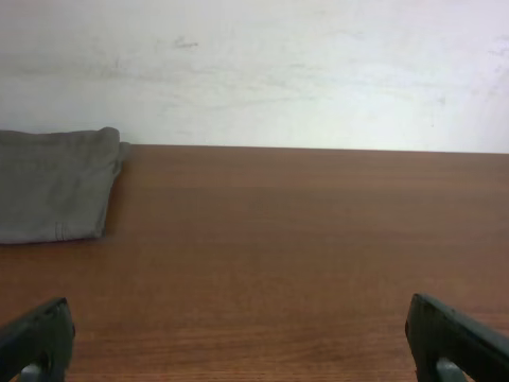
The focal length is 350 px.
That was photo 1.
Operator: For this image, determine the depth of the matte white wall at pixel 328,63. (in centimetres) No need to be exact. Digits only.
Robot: 58
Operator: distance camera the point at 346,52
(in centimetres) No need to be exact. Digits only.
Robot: 57
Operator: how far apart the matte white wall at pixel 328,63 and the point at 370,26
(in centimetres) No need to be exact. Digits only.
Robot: 8
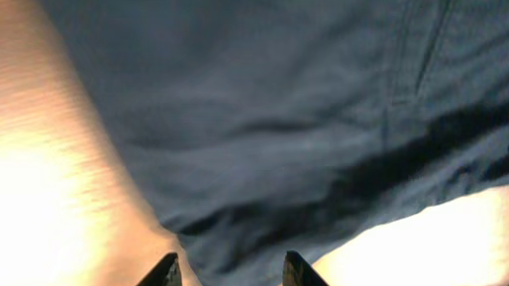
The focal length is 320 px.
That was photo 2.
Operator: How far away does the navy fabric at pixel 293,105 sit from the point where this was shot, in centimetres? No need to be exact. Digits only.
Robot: 15
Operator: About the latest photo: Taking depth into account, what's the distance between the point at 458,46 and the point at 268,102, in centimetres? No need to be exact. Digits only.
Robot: 9
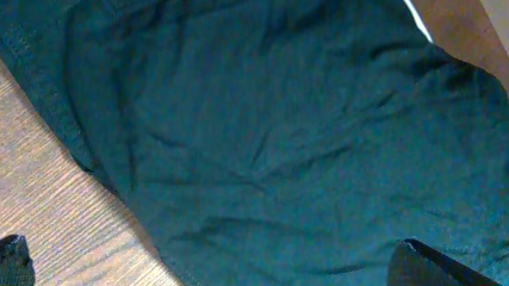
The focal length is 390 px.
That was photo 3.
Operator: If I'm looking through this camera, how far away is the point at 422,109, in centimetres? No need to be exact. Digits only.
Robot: 33
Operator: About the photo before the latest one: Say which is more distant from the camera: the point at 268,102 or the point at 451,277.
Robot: point at 451,277
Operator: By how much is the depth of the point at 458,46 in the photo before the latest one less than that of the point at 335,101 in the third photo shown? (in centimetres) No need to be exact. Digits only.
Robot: 14
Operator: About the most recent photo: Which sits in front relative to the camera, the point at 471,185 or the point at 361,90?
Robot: point at 361,90
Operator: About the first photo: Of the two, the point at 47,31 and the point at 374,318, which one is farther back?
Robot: point at 47,31
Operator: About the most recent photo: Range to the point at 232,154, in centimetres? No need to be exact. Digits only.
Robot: 27
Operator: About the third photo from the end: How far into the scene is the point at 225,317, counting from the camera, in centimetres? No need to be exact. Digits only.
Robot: 31
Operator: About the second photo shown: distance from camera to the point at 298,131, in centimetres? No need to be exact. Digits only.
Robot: 16
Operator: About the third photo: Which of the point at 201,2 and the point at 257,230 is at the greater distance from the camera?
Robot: point at 257,230
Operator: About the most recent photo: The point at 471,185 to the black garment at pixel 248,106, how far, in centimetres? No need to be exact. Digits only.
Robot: 23
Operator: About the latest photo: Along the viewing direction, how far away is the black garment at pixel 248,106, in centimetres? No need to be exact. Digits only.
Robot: 27
